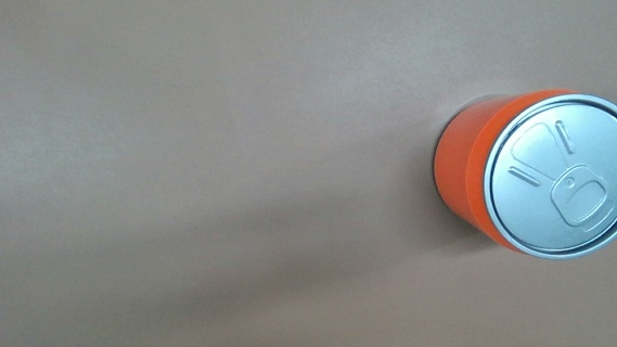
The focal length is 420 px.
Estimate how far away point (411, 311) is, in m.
0.67
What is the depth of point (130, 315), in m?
0.66
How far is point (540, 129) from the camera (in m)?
0.40
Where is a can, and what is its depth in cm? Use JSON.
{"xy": [543, 168], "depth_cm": 41.1}
